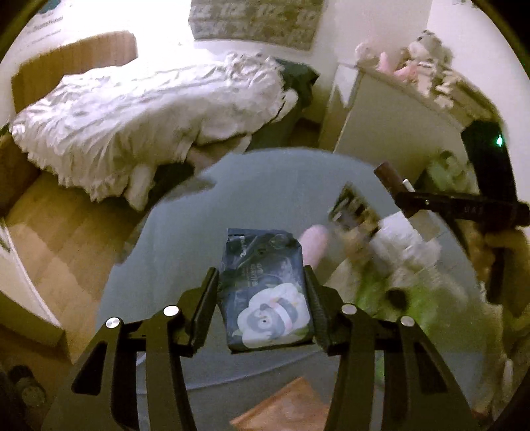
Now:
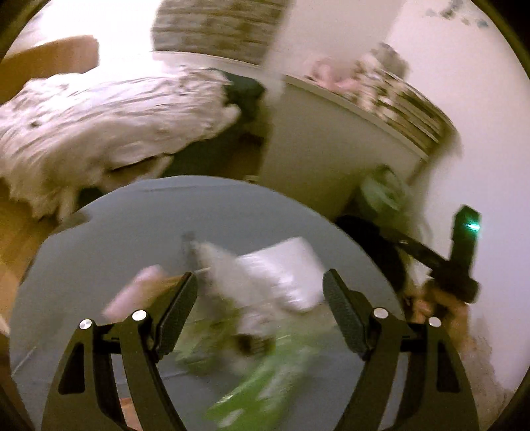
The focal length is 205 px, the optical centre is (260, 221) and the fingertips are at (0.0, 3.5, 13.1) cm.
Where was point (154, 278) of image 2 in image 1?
[322, 238]
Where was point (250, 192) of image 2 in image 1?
[358, 164]
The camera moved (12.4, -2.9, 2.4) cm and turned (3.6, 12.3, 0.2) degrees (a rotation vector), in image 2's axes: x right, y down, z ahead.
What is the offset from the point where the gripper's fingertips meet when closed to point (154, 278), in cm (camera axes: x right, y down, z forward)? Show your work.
In image 1: (322, 238)
Lens distortion: too large to triangulate
Depth by eye ~ 17.5 cm
Right of the camera ~ -10.3 cm
Down from the camera ~ 5.6 cm
Offset = (right, down, depth) - fingertips = (-10.3, 5.6, 17.5) - (0.0, 3.5, 13.1) = (-10.3, 2.1, 4.4) cm
Between the fingers? no
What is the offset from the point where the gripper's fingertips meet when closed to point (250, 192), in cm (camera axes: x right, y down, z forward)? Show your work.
In image 1: (358, 164)
Lens distortion: too large to triangulate
Depth by eye ~ 35.2 cm
Right of the camera = (x - centre x) * depth / focal length = (250 - 260) * 35.2 / 205 = -1.7 cm
Down from the camera = (y - centre y) * depth / focal length = (192 - 221) * 35.2 / 205 = -5.0 cm
Offset = (right, down, depth) - fingertips = (-1.7, -5.0, 35.2) - (0.0, 3.5, 13.1) = (-1.7, -8.5, 22.1) cm
Between the fingers? no
